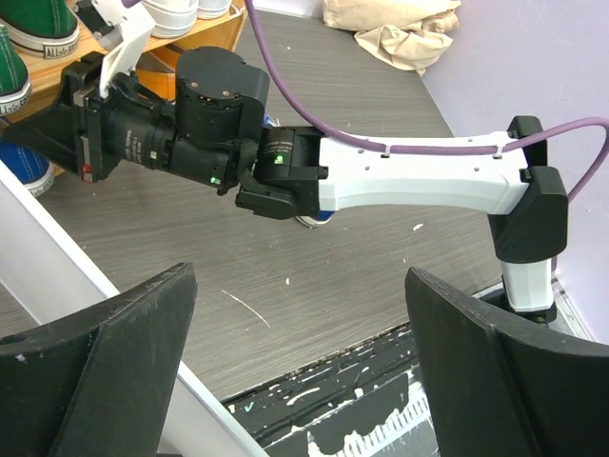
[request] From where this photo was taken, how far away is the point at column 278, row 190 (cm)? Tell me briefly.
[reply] Around 33.0 cm.
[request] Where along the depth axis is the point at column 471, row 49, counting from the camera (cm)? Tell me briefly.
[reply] 91.3 cm from the camera.
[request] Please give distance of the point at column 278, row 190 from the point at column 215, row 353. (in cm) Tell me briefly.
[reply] Just about 23.4 cm.
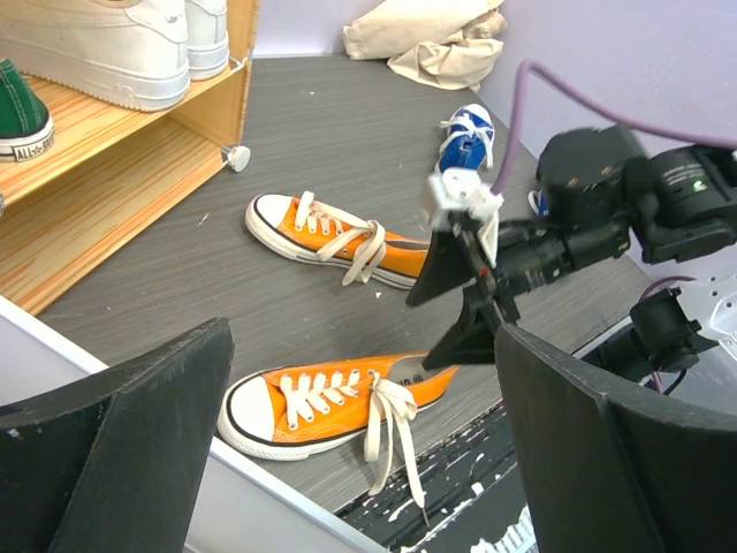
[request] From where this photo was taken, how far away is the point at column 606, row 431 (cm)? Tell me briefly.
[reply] Around 8.2 cm.
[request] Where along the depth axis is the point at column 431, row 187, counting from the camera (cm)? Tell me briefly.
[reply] 34.6 cm from the camera.
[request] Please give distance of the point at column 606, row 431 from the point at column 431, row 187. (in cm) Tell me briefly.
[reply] Just about 28.2 cm.
